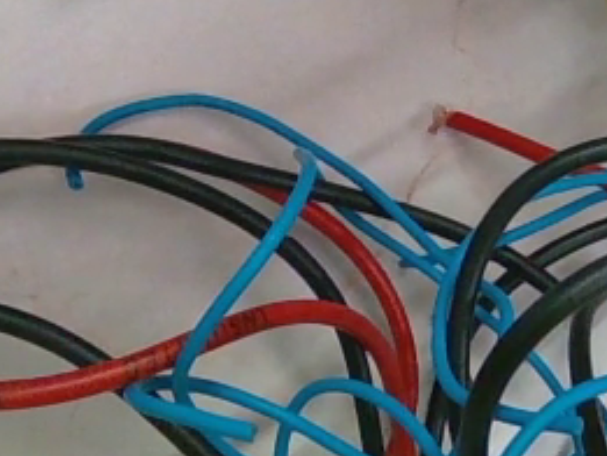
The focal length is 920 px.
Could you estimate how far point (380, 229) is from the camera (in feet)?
0.48

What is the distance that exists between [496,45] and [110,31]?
7.0 centimetres

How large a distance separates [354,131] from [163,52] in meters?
0.03

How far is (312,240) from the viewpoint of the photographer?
14.8 cm

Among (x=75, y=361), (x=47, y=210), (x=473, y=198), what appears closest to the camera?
(x=75, y=361)

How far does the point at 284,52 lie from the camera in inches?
6.00

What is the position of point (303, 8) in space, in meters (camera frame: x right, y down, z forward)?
(0.000, -0.037, 0.155)

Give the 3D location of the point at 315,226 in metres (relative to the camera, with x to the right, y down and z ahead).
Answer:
(0.002, 0.000, 0.141)

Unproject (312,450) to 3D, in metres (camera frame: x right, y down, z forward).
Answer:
(0.002, 0.034, 0.143)

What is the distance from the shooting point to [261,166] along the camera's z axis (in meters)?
0.14

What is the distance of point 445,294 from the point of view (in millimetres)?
124

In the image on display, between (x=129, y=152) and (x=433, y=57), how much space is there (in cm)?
6.1

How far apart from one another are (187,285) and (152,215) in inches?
0.47

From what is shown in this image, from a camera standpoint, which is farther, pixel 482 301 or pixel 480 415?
pixel 482 301

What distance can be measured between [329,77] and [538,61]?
43 mm

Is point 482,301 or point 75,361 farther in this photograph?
point 482,301

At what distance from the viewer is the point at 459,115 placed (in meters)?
0.16

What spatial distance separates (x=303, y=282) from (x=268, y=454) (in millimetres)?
27

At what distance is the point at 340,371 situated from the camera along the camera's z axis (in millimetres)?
147

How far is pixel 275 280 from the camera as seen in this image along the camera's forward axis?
0.477 feet

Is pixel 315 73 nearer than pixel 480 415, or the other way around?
pixel 480 415

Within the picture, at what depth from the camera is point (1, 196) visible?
0.439ft

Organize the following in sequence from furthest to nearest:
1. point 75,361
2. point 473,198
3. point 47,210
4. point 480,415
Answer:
point 473,198 > point 47,210 > point 75,361 > point 480,415
